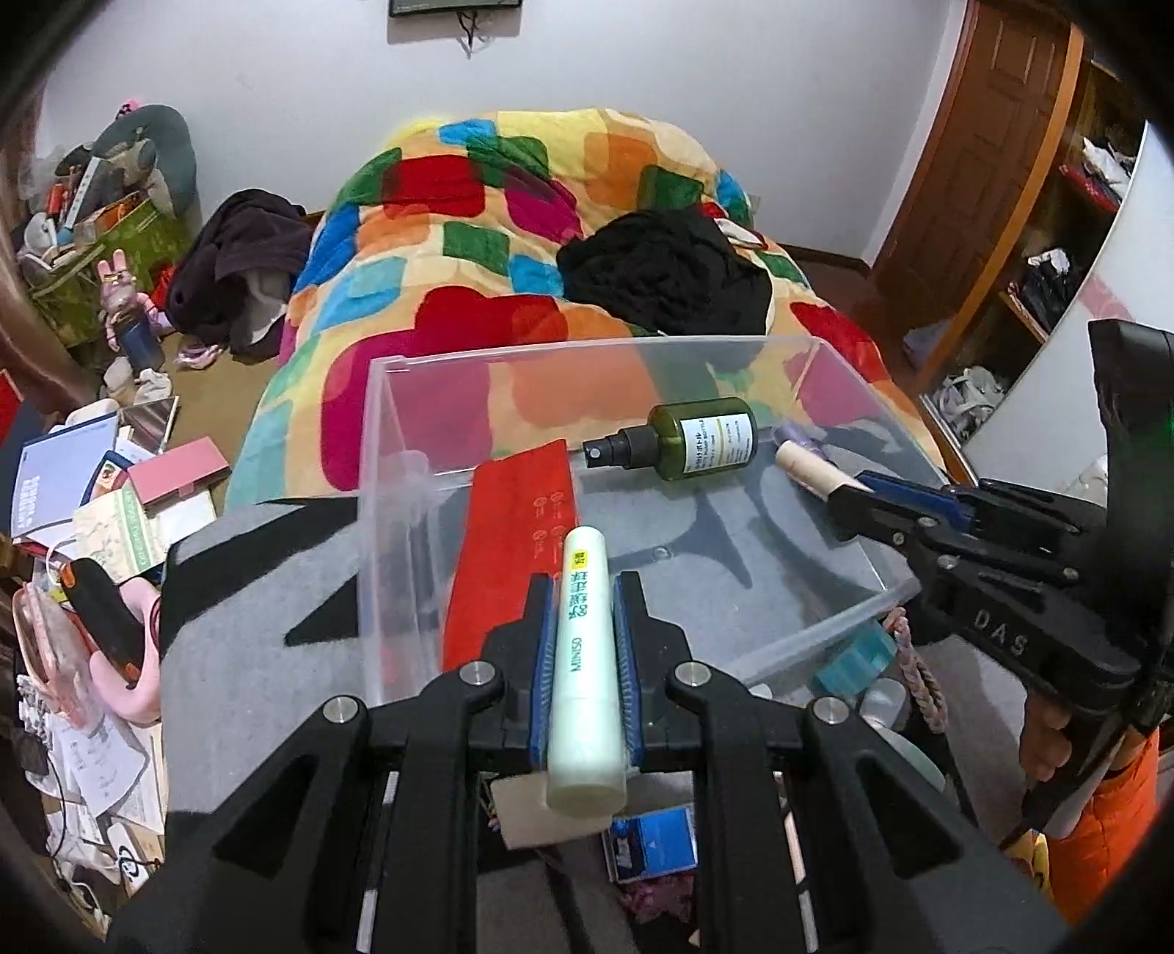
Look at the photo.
The distance between the lens and the colourful quilt at pixel (x=438, y=243) is 52.2 cm.
The green spray bottle at pixel (x=690, y=439) is roughly 3.9 cm across.
Seen from the camera, the green spray bottle at pixel (x=690, y=439) lies at a depth of 22.4 cm.
